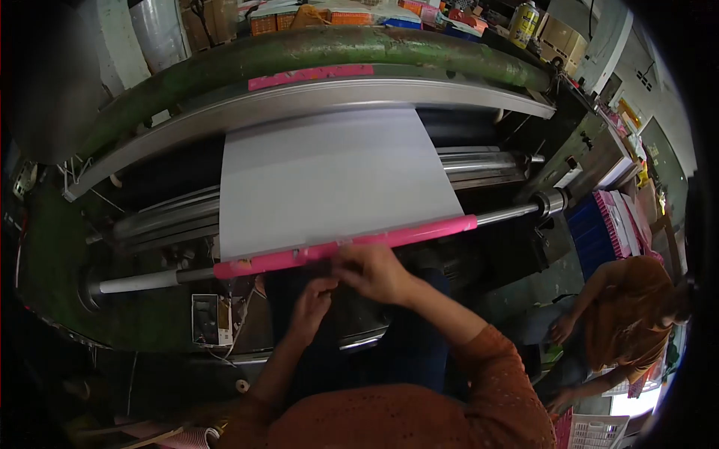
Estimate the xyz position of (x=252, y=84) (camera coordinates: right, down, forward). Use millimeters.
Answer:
(-363, -524, 652)

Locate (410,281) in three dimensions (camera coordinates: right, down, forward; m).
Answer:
(0.078, 0.071, 0.295)

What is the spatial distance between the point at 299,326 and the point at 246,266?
0.13 meters

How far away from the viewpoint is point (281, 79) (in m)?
0.68

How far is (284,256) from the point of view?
341 millimetres

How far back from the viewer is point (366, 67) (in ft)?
2.37

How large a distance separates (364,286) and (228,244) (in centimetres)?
24.9

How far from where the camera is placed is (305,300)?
0.37 m

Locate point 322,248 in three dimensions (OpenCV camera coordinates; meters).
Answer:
(-0.045, 0.030, 0.345)

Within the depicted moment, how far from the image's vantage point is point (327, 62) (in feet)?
0.93

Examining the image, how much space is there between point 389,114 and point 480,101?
22.1 centimetres

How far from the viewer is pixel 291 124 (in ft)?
1.55

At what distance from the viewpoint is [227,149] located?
42.9 centimetres

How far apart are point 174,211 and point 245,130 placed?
245mm

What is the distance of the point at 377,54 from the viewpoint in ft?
0.92

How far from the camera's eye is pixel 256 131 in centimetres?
45.8

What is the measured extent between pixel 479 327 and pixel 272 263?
0.33 m
